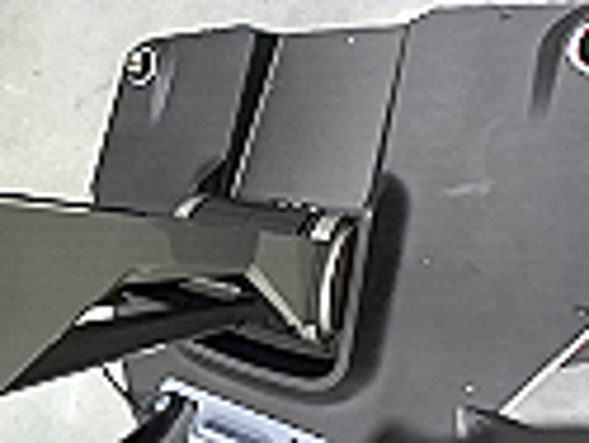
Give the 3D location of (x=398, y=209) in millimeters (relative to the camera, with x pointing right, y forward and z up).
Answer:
(100, 421, 11)

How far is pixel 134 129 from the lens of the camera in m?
0.600

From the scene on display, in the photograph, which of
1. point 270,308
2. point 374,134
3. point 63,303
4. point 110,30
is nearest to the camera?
point 63,303

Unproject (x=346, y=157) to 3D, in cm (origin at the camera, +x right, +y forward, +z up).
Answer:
(5.9, 49.3, 7.3)

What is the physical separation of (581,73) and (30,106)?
4.042ft

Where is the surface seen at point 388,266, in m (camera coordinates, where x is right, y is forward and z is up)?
(0.089, 0.412, -0.043)

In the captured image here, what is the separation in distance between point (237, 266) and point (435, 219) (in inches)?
8.45

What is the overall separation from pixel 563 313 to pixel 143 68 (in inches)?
22.60

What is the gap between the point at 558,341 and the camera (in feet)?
1.172

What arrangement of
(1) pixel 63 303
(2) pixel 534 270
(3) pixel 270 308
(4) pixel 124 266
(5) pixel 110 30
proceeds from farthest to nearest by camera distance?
(5) pixel 110 30 → (2) pixel 534 270 → (3) pixel 270 308 → (4) pixel 124 266 → (1) pixel 63 303

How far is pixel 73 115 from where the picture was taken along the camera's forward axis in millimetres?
1057

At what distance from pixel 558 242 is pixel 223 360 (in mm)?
327

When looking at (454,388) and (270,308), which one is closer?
(270,308)

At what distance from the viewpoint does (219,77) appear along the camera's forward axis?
55.6cm

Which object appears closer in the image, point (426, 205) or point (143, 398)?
point (426, 205)

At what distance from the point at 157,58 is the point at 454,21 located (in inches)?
15.18

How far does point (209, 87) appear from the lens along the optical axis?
56.0cm

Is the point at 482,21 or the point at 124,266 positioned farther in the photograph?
the point at 482,21

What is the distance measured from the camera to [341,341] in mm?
390

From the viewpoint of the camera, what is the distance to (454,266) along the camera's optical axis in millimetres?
394

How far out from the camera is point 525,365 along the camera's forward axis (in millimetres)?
362

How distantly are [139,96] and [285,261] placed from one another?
40.8cm

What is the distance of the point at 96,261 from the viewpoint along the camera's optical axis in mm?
179
